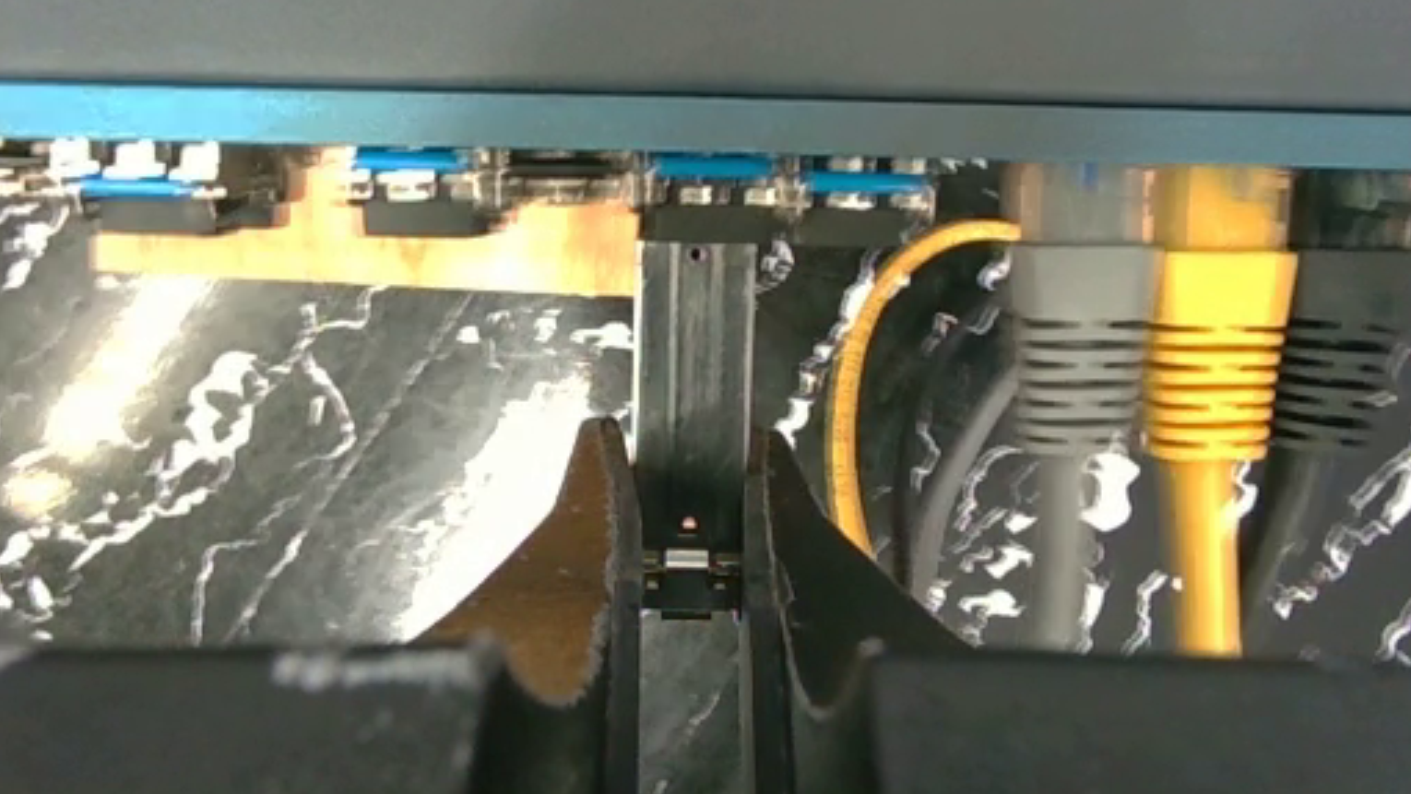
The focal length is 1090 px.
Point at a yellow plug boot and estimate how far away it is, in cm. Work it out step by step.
Position in the image: (1218, 214)
Opposite edges: (1145, 406), (1269, 413)
Size in pixels = sqrt((1269 - 1145)^2 + (413 - 406)^2) = 124 px
True size: about 1.3 cm
Depth = focal length * true size / size in pixels = 1090 * 1.3 / 124 = 11.4 cm
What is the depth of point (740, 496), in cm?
13.2
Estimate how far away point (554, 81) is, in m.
0.10
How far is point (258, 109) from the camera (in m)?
0.10
